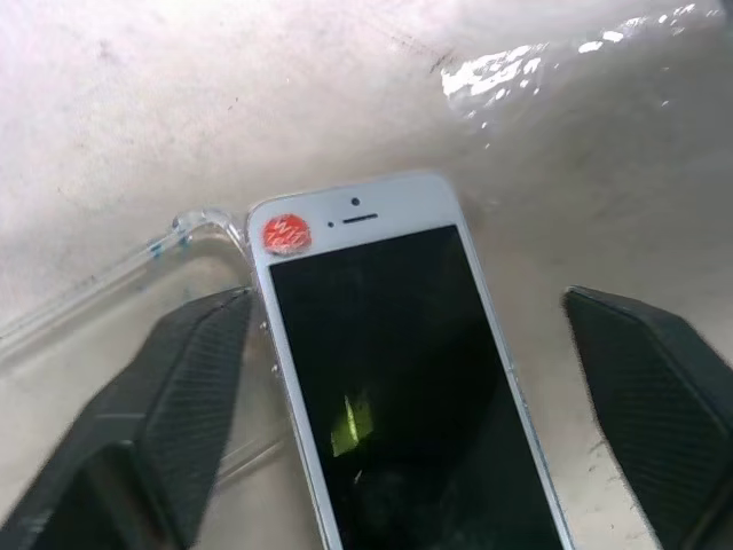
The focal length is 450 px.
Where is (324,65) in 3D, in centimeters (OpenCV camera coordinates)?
(-1.3, -6.3, 13.3)

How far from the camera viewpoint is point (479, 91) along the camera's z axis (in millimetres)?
134

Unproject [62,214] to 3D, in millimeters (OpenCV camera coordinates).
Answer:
(-81, -16, 118)

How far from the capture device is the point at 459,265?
0.115 m

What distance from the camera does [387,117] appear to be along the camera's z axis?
131 millimetres

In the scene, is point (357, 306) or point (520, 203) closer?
point (357, 306)

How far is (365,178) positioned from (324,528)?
0.087 m

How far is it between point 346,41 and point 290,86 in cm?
2.3

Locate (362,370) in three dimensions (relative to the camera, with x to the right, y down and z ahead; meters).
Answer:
(-0.001, 0.021, 0.102)

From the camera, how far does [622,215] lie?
129mm

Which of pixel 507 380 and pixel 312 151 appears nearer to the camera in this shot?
pixel 507 380

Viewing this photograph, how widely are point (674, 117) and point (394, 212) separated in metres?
0.093

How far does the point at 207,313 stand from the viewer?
7.7 cm

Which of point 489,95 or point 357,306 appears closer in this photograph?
point 357,306

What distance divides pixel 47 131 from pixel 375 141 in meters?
0.090

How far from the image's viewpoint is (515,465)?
0.335 feet

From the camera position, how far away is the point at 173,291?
0.381ft

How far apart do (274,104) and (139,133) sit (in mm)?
38

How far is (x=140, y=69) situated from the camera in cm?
12.7

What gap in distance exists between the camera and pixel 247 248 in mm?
108
